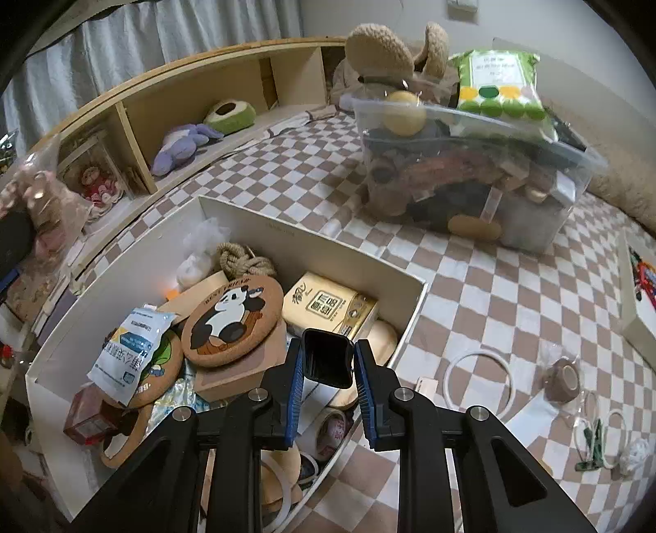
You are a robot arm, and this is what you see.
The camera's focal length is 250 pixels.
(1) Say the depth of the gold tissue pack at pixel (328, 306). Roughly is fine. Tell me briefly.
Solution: Roughly 199 millimetres.
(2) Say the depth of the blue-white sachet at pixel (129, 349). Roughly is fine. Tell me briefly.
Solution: Roughly 158 millimetres.
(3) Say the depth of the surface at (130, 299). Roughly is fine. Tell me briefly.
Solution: Roughly 213 millimetres.
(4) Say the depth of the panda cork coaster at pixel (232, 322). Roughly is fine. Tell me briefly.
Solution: Roughly 176 millimetres.
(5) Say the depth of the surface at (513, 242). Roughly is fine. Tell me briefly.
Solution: Roughly 317 millimetres.
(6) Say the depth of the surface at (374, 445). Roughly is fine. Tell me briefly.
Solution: Roughly 65 millimetres.
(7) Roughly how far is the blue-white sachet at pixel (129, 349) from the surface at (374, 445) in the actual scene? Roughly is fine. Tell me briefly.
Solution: 205 millimetres
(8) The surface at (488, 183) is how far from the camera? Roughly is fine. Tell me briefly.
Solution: That's 267 millimetres.
